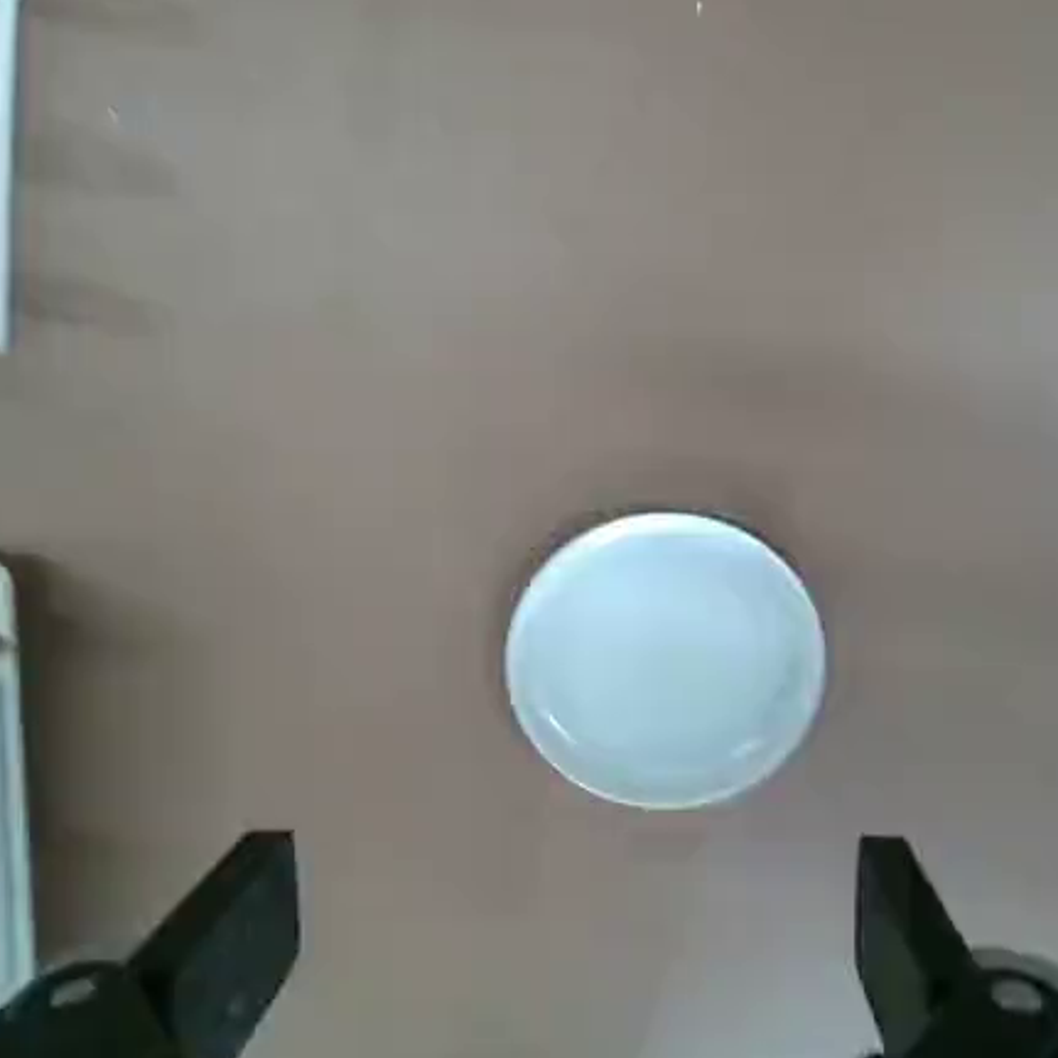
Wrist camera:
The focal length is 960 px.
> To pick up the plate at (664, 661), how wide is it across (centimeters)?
Approx. 18.9 centimeters
